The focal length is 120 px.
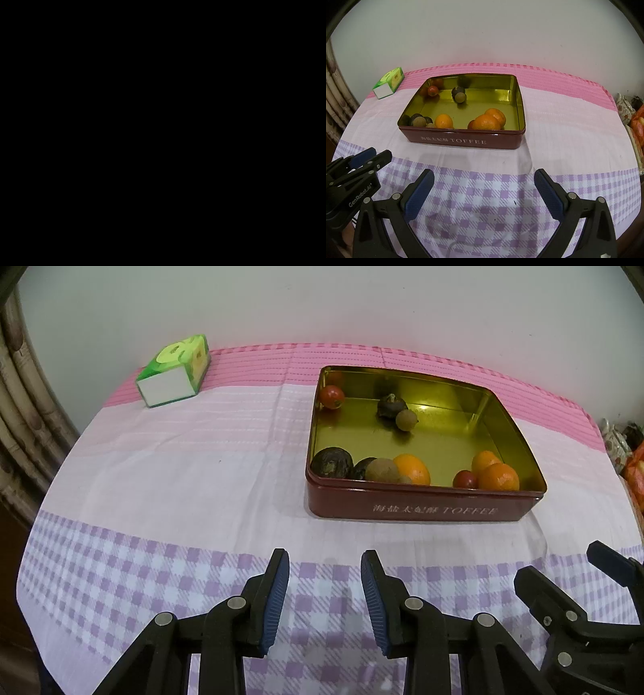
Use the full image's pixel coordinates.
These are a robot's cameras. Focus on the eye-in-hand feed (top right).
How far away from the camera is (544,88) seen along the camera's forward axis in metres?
0.317

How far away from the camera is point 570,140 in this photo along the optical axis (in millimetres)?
211

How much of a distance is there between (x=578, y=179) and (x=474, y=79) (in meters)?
0.323

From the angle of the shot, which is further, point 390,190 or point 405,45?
point 405,45

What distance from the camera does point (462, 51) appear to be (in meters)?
0.382

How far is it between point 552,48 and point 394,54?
0.682 meters

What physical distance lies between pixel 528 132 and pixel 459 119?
0.463 ft

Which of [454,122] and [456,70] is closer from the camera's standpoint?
[454,122]

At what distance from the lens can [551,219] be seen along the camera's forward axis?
0.428 feet

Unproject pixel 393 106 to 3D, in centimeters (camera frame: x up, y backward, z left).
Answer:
(8.9, -30.3, 28.4)

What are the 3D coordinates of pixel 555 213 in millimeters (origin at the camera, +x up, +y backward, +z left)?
(-55, -61, -50)

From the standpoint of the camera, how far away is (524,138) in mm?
218

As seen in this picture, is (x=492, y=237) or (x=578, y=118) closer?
(x=492, y=237)

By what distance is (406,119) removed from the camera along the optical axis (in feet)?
0.727

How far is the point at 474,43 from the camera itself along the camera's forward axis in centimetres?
35.5

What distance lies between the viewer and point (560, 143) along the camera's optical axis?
210 millimetres

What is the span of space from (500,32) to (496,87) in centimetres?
23.2
